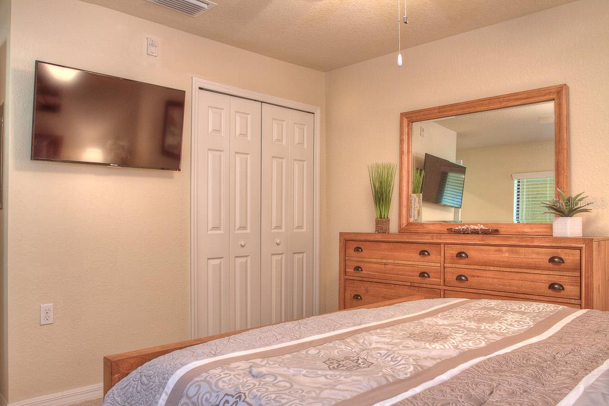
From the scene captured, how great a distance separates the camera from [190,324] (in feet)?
11.5

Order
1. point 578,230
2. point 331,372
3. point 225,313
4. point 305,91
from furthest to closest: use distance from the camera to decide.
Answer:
point 305,91, point 225,313, point 578,230, point 331,372

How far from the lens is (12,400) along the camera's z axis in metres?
2.68

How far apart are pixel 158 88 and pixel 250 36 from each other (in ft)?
2.78

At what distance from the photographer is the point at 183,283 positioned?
11.3ft

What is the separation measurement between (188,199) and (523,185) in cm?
239

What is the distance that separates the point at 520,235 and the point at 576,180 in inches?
19.3

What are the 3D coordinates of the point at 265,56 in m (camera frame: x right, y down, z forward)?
(-0.34, -1.28, 4.05)

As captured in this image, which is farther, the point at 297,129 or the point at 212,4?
the point at 297,129

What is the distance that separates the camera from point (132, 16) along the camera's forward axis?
3223mm

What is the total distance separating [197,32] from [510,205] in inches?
103

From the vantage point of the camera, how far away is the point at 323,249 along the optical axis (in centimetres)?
448

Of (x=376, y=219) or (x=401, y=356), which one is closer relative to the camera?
(x=401, y=356)

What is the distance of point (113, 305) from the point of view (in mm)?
3088

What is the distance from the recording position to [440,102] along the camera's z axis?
366 cm

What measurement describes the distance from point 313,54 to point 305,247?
173cm

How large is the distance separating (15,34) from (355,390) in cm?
287

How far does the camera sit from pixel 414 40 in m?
3.68

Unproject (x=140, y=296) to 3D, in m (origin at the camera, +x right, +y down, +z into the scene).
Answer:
(-1.14, 0.65, 3.23)

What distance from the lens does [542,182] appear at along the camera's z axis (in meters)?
3.09

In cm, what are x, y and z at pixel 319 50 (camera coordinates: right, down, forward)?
(12, -129, 391)

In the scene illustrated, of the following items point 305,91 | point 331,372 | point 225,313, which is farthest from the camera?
point 305,91
